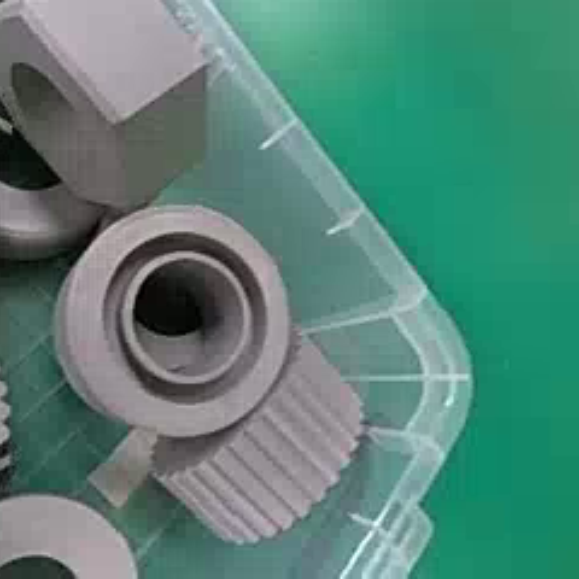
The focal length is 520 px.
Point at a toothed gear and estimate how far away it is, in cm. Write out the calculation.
Position in the image: (249, 476)
Endpoints: (191, 508), (350, 391)
Size in the image = √((350 − 191)² + (508 − 391)²) = 197 px
Real size ≈ 9.4 cm
Depth = focal length × real size / size in the image = 520 × 9.4 / 197 = 24.8 cm
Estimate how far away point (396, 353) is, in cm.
25.6
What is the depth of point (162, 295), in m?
0.279
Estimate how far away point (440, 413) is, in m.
0.231
